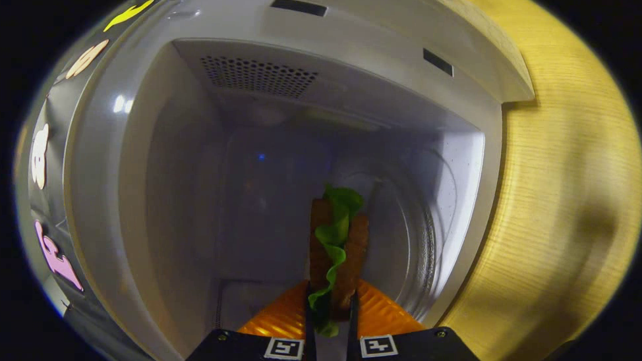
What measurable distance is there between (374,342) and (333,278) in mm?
48

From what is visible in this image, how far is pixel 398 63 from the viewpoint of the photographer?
0.204ft

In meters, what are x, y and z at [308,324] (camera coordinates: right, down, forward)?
(-0.007, 0.073, 0.074)

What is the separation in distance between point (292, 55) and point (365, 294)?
0.13 metres

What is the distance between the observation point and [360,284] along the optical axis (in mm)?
111

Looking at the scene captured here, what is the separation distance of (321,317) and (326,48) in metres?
0.14

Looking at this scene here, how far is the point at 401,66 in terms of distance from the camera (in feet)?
0.21

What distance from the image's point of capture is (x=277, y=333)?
0.07 metres

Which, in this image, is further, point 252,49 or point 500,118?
point 500,118

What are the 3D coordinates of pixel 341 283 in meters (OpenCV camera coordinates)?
(0.010, 0.062, 0.099)

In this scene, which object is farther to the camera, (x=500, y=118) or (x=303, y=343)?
(x=500, y=118)

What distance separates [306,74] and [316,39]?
2.0 cm

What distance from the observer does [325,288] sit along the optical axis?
0.10m

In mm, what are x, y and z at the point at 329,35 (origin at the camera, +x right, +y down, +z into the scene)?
(2, -54, 54)

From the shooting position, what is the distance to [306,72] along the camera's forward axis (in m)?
0.07

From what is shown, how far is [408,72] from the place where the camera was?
6.4 centimetres

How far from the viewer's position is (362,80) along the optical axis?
0.07 m

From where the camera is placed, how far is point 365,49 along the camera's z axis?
0.06 m

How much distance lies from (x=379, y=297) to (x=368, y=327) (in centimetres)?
3.0

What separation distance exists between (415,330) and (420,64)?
126mm

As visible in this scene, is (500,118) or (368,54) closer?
(368,54)
